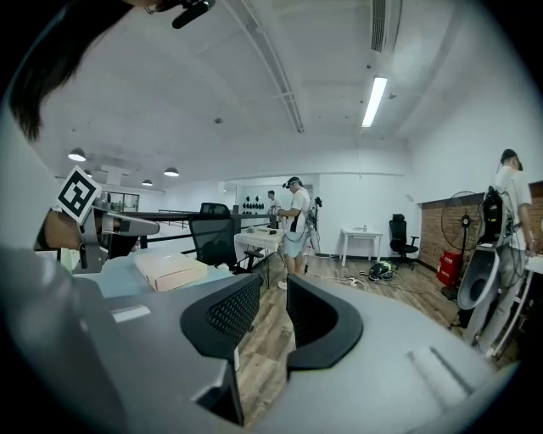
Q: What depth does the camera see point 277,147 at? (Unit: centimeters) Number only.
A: 339.5
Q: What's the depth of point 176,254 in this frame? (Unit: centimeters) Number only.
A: 57.6
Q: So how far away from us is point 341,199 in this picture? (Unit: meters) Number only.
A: 2.869
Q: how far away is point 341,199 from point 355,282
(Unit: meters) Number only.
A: 1.892
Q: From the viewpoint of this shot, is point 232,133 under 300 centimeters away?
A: No
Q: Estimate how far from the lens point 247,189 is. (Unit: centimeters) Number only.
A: 559.5
